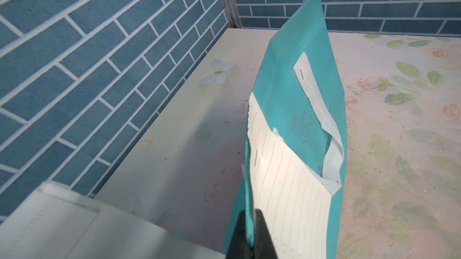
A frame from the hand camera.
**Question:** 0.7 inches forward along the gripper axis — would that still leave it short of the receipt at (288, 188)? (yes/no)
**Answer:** Yes.

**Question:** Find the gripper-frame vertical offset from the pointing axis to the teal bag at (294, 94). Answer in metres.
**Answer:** Up 0.023 metres.

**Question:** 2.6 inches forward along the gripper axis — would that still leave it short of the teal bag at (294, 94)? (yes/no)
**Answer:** Yes.

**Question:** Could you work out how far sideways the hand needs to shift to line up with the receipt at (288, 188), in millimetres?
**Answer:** Right 28 millimetres.

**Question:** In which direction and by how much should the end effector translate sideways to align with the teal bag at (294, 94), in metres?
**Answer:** Right 0.042 metres.

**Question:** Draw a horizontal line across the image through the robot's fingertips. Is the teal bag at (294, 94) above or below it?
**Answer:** Above.

